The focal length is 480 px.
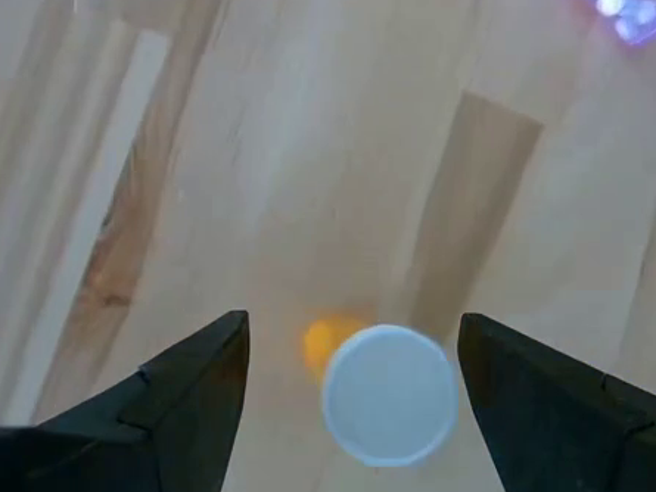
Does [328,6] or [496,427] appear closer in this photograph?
[496,427]

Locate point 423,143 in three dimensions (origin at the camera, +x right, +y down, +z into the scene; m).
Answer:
(0.032, -0.035, 0.162)

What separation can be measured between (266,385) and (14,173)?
0.330ft

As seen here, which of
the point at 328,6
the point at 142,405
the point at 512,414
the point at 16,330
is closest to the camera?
the point at 142,405

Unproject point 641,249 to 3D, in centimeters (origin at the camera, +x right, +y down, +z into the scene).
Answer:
(11.3, 0.1, 17.3)

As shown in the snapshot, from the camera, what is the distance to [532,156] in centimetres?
16.9

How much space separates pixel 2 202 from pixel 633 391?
0.163m

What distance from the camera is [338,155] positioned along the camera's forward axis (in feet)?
0.517

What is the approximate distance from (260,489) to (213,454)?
0.082 m

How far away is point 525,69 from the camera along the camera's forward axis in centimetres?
17.0

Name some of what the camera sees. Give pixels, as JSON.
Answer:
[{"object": "upright orange medicine bottle", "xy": [389, 396]}]

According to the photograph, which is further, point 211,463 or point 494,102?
point 494,102

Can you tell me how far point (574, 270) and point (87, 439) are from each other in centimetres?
16.7

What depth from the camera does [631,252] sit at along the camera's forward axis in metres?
0.173

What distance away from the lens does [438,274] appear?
161mm

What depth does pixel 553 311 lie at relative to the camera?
6.56 inches

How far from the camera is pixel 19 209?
5.57 inches

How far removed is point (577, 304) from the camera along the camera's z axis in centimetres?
16.8
